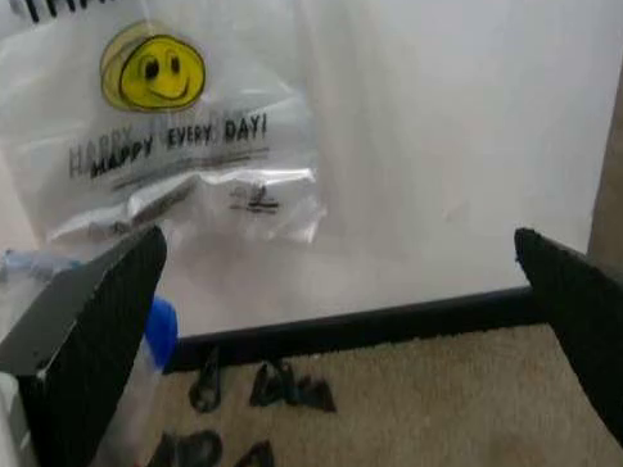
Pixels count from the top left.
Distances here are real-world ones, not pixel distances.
Q: Now find how far the spot at 77,291 is from the spot at 171,23. Round it. Reply in plain English.
A: I'd say 39 centimetres.
Q: Say whether the spot at 171,23 sits closer to the lens than the spot at 77,291 does. True or false?
A: False.
Q: ok so the spot at 84,64 and the spot at 228,199, which one is further away from the camera in this shot
Reply in plain English.
A: It would be the spot at 228,199.
Q: If I'm looking through this camera, how far away is the spot at 371,81? Round it. Reply in plain English.
A: It's 48 centimetres away.
Q: How far back from the lens is the spot at 211,103? Round it. Reply in plain English.
A: Approximately 44 centimetres.
Q: Estimate the distance from the camera to the spot at 351,159. Round it. Reply in plain English.
A: I'd say 52 centimetres.
